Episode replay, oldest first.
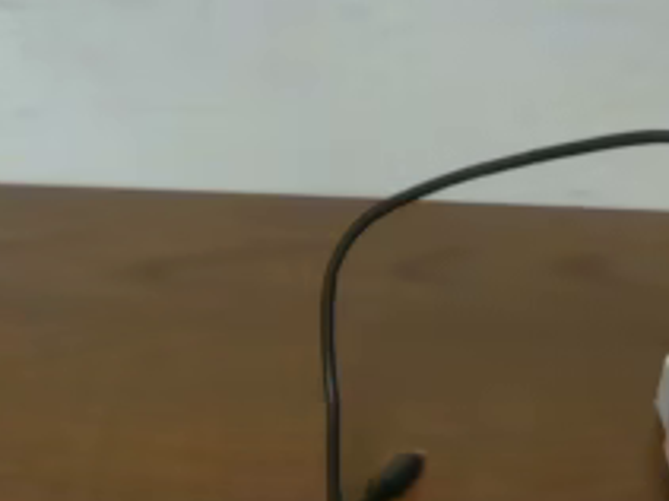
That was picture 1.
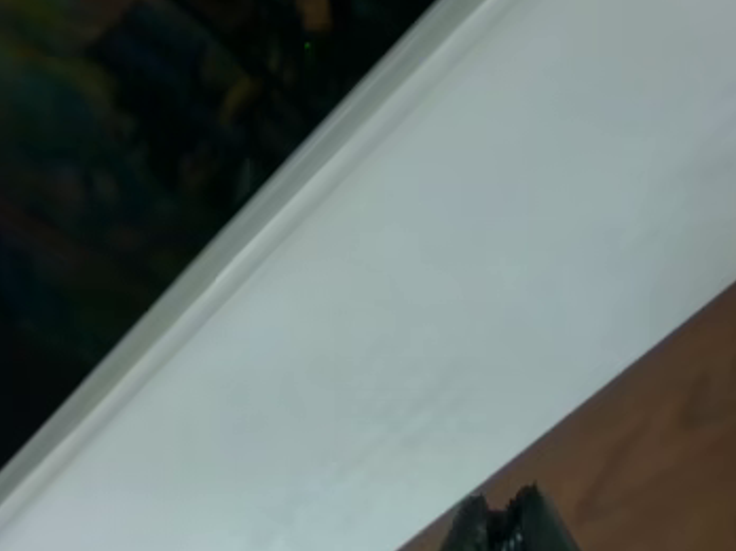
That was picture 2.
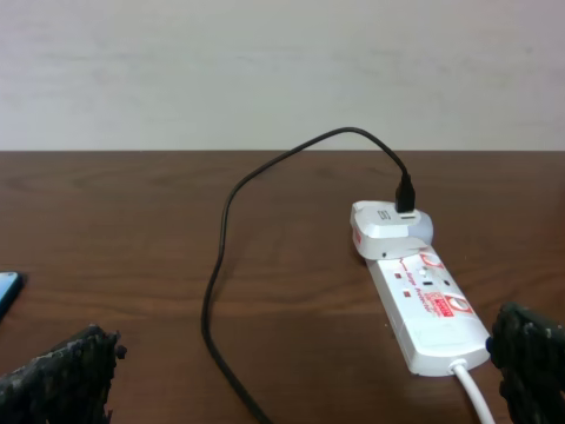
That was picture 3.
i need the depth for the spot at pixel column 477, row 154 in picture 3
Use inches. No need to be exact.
24
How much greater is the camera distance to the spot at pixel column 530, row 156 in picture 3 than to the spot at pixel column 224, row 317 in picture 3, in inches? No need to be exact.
12
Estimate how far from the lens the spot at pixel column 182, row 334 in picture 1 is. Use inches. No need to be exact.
19
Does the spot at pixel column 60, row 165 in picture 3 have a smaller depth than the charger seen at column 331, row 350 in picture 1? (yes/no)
No.
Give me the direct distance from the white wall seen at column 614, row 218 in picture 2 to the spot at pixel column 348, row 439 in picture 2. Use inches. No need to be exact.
13
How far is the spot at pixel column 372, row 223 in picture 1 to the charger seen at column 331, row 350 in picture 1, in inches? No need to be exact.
6
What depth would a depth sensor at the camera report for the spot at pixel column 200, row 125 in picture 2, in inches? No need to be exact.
88
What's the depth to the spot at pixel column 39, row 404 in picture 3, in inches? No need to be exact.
3
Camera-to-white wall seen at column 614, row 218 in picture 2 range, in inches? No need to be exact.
22
